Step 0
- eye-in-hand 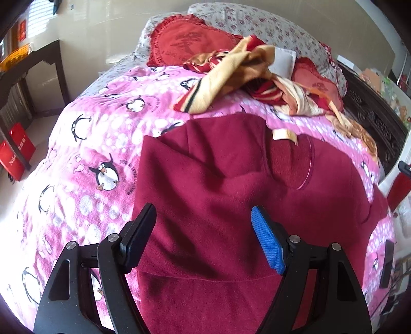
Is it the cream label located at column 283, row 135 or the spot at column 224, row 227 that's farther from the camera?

I'd go with the cream label located at column 283, row 135.

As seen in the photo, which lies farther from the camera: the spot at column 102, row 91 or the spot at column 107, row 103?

That would be the spot at column 102, row 91.

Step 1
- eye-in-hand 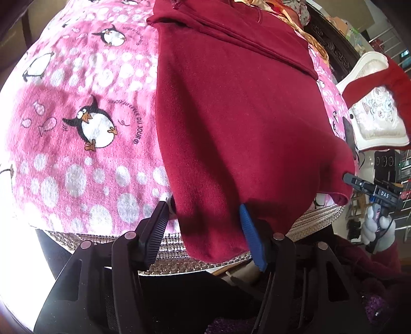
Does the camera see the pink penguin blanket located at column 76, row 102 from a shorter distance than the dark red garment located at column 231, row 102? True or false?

true

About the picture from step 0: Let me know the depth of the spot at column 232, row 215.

Roughly 6.0 inches.

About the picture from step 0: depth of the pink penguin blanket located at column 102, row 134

About 8.2 inches.

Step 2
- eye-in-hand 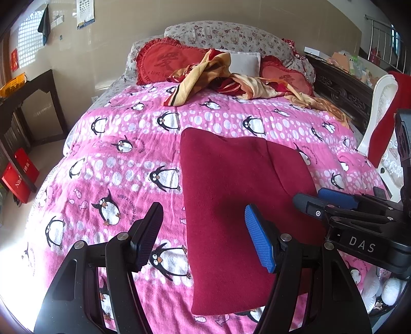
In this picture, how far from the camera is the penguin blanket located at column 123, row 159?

10.6 inches.

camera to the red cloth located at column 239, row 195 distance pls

Depth: 7.1 inches.

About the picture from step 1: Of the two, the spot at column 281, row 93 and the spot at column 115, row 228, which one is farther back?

Farther: the spot at column 281, row 93

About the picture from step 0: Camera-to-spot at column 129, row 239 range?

About 2.8 inches.

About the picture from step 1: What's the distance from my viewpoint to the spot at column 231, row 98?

Depth: 6.5 inches.

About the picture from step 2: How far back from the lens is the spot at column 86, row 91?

Depth: 41.7 inches.

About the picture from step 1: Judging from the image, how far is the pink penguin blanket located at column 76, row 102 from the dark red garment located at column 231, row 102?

Around 6.4 inches, point to point.

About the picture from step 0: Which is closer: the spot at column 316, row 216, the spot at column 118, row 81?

The spot at column 316, row 216, by the look of it.

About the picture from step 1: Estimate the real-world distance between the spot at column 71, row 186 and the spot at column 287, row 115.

About 9.7 inches.

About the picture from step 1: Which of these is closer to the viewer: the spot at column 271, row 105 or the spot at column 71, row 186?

It's the spot at column 71, row 186.

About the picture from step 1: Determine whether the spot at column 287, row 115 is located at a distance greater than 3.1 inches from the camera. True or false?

true

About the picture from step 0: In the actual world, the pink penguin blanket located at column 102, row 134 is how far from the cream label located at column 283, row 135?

roughly 11.0 inches

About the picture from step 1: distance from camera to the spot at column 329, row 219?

Roughly 8.0 inches from the viewpoint.

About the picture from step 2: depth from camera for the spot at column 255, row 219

It's roughly 3.7 inches from the lens.

